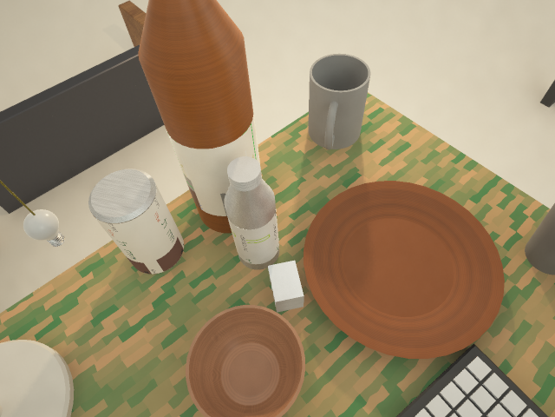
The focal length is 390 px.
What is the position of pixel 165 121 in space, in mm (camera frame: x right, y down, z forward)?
(-102, -79, 358)

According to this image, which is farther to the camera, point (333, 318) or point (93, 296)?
point (93, 296)

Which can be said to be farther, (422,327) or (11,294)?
(11,294)

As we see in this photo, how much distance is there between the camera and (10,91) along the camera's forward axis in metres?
2.163

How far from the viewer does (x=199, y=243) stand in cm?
48.8

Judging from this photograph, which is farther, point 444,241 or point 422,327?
point 444,241

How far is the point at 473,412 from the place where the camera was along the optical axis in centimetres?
35.8

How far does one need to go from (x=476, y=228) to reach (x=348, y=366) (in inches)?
8.67

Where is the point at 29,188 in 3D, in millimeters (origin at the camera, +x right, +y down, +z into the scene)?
(-1061, -84, 1687)

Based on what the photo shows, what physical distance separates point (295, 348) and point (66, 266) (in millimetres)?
1441

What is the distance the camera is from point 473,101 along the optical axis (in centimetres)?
195.2

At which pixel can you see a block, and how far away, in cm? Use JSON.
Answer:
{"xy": [286, 286], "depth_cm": 41.8}

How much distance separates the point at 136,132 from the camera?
1.873 meters

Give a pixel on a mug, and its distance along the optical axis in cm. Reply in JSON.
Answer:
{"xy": [337, 102], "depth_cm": 49.3}

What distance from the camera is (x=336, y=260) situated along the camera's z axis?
0.460 m

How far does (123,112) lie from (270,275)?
157.7 centimetres

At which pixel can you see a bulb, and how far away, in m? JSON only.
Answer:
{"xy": [43, 227], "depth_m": 0.359}

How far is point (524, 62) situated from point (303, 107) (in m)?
1.218

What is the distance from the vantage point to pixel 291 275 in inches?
16.70

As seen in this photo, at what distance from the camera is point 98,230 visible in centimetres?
163.0

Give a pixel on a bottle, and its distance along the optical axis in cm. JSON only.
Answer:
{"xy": [251, 214], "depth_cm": 37.1}
